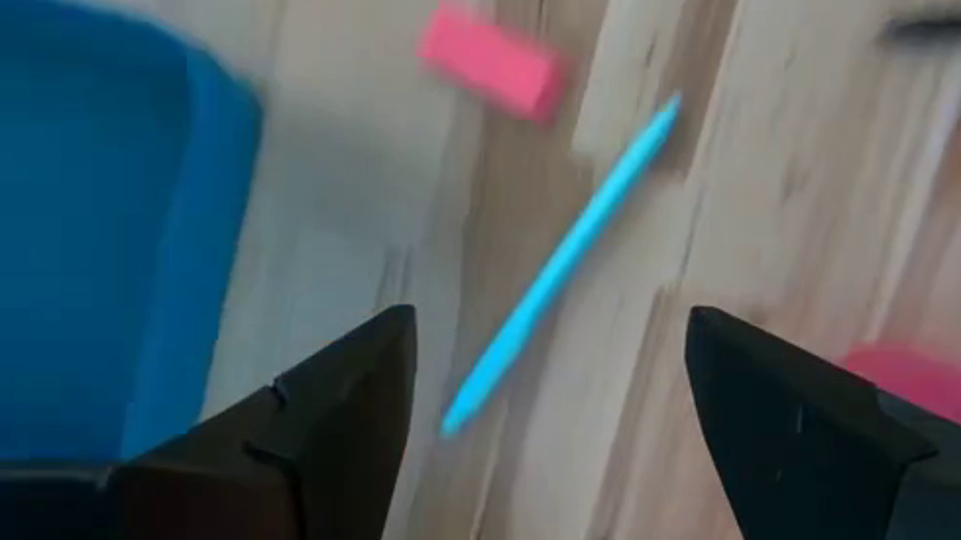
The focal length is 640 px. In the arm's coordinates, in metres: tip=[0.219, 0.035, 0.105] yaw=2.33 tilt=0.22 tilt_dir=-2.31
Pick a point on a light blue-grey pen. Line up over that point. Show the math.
Light blue-grey pen: pixel (559, 262)
Spot straight below the gripper: (540, 234)
Error right in the image ≈ 0.007 m
Error up in the image ≈ -0.009 m
Image right, in the arm's axes = (cos(yaw), sin(yaw)) = (cos(2.33), sin(2.33)) = (-0.688, 0.725)
Image up, in the arm's axes = (-sin(yaw), cos(yaw)) = (-0.725, -0.688)
Move = error right × image right + error up × image up = 0.007 × (-0.688, 0.725) + (-0.009) × (-0.725, -0.688) = (0.002, 0.011) m
Goal = tip + move = (0.219, 0.035) + (0.002, 0.011) = (0.221, 0.046) m
Length of the move = √(0.002² + 0.011²) = 0.011 m
Lined up before moving (within 0.02 m)? 0.011 < 0.02, so yes
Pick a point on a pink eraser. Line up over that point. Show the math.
Pink eraser: pixel (492, 59)
Spot straight below the gripper: (540, 234)
Error right in the image ≈ -0.016 m
Error up in the image ≈ 0.063 m
Image right, in the arm's axes = (cos(yaw), sin(yaw)) = (cos(2.33), sin(2.33)) = (-0.688, 0.725)
Image up, in the arm's axes = (-sin(yaw), cos(yaw)) = (-0.725, -0.688)
Move = error right × image right + error up × image up = -0.016 × (-0.688, 0.725) + 0.063 × (-0.725, -0.688) = (-0.035, -0.055) m
Goal = tip + move = (0.219, 0.035) + (-0.035, -0.055) = (0.184, -0.020) m
Length of the move = √((-0.035)² + (-0.055)²) = 0.065 m
Lined up before moving (within 0.02 m)? 0.065 ≥ 0.02, so no
